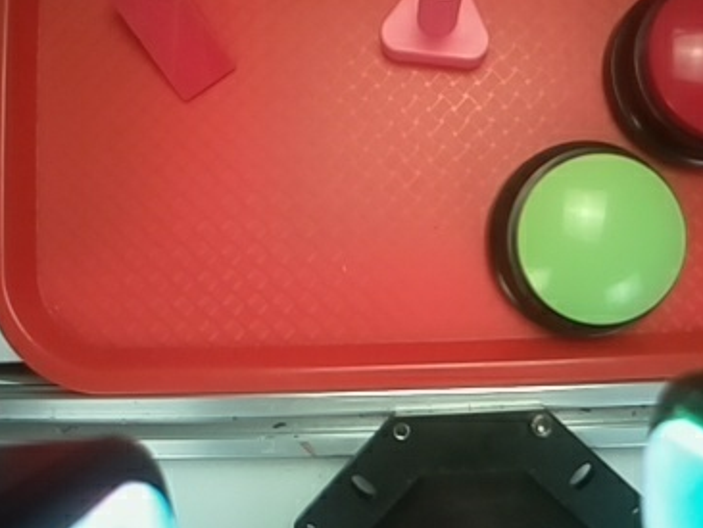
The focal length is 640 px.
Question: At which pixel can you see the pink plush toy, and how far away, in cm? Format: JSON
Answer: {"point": null, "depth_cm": null}

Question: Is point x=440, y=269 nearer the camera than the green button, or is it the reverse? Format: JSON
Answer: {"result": "green button"}

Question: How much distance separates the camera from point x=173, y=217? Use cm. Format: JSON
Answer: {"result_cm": 30.2}

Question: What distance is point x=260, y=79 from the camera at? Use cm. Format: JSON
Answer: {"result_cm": 29.9}

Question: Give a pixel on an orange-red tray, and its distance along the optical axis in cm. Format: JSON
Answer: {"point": [315, 298], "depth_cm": 29.7}

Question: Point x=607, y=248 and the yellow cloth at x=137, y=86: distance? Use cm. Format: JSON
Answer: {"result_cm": null}

